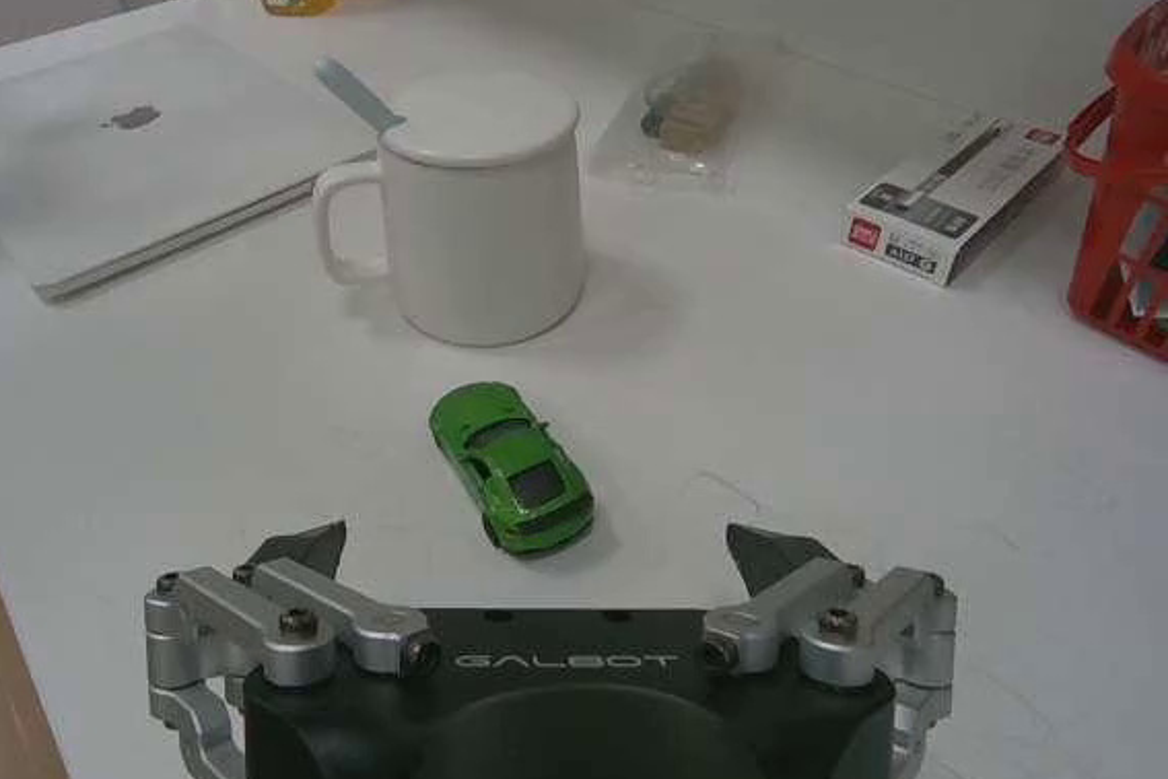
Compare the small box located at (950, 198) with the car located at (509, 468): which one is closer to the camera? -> the car
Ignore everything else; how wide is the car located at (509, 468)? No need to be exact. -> 4 centimetres
